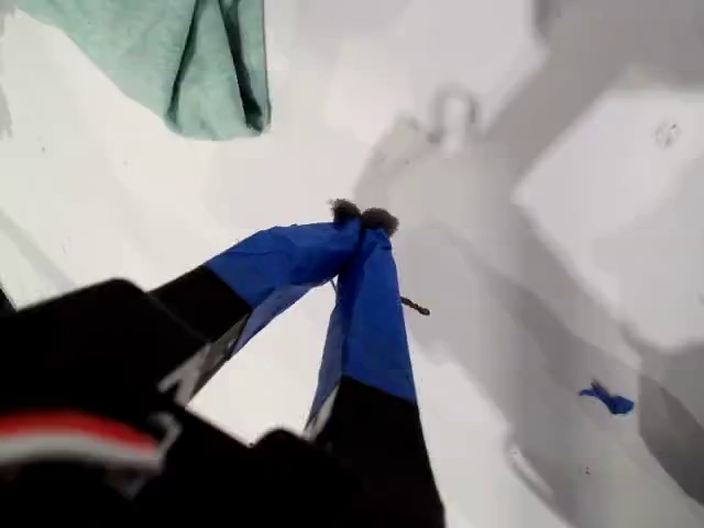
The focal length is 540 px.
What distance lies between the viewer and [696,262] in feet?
0.44

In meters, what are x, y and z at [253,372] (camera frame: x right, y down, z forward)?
(-0.047, 0.053, 0.263)

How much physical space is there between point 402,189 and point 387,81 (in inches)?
1.38

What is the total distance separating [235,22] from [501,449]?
0.18m

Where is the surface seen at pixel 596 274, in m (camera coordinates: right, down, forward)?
(0.068, 0.003, 0.149)

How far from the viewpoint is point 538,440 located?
174 millimetres

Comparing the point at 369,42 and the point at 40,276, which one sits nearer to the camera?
the point at 369,42

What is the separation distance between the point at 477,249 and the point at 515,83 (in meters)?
0.05

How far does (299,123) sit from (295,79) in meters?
0.01

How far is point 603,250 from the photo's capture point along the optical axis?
0.15 metres

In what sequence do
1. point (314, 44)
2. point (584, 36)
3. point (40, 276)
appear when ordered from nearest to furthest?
point (584, 36)
point (314, 44)
point (40, 276)

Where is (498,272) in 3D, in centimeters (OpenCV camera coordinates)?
(4.7, 0.2, 16.8)

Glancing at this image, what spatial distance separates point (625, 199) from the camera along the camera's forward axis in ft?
0.46

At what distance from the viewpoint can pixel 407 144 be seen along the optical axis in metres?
0.17

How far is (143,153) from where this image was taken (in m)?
0.27

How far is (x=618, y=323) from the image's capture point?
0.15m

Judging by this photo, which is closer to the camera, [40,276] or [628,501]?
[628,501]

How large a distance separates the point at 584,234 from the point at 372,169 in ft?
0.24

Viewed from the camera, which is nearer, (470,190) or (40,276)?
(470,190)

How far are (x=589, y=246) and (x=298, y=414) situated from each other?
6.11 inches

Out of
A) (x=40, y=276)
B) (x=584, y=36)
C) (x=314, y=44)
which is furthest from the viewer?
(x=40, y=276)

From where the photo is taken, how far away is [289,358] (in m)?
0.24

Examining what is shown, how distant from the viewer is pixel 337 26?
18.0 cm
